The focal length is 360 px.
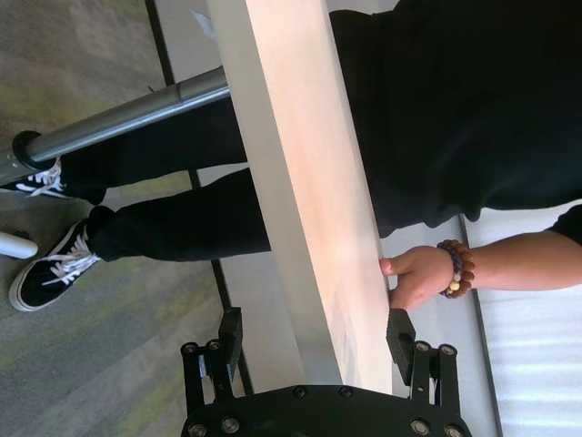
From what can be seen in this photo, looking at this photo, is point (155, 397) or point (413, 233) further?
point (413, 233)

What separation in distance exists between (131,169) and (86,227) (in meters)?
0.244

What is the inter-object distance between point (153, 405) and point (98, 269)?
0.460m

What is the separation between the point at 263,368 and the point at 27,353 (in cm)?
97.9

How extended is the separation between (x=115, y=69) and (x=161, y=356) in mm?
972

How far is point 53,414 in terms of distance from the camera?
819 mm

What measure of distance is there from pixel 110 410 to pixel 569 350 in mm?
1441

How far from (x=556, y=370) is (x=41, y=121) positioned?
175.8 centimetres

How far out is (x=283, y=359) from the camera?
5.051 ft

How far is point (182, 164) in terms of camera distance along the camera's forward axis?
2.379ft

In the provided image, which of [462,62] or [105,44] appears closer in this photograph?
[462,62]

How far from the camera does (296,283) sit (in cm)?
18.9

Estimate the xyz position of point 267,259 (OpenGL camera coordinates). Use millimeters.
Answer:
(-96, -163, -1486)

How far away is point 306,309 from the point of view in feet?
0.628

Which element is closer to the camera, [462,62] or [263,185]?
[263,185]

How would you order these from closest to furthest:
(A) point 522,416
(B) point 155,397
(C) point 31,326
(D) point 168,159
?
(D) point 168,159, (C) point 31,326, (B) point 155,397, (A) point 522,416

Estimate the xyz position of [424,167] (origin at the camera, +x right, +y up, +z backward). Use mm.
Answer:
(188, 75, -505)

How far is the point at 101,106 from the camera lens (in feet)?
3.670

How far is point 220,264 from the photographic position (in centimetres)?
155.4

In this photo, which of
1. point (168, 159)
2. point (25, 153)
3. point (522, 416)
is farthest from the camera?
point (522, 416)

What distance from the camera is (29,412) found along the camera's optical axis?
2.544 ft

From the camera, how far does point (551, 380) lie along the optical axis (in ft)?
4.010

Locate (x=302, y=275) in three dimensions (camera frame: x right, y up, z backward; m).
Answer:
(0.006, -0.029, -0.188)
